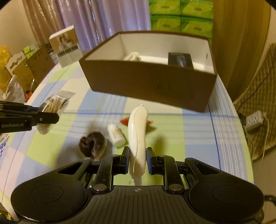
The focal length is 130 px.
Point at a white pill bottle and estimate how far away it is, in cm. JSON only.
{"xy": [116, 133], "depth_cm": 26.4}
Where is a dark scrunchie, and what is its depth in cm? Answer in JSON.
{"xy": [92, 144], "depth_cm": 25.0}
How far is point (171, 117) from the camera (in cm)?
30.2
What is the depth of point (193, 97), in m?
0.27
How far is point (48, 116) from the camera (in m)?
0.20
